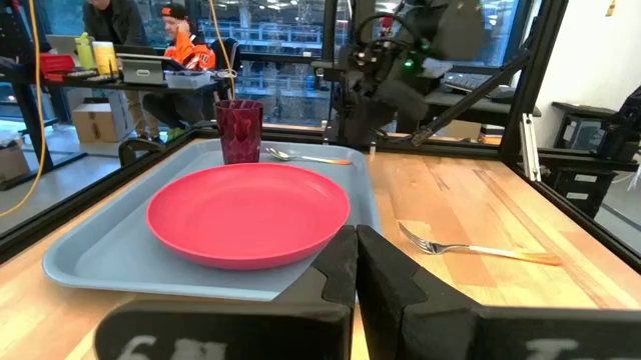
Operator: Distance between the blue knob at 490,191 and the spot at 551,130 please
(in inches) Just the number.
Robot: Not visible.
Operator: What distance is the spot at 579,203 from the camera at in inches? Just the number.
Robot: 30.4
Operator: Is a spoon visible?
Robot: Yes.
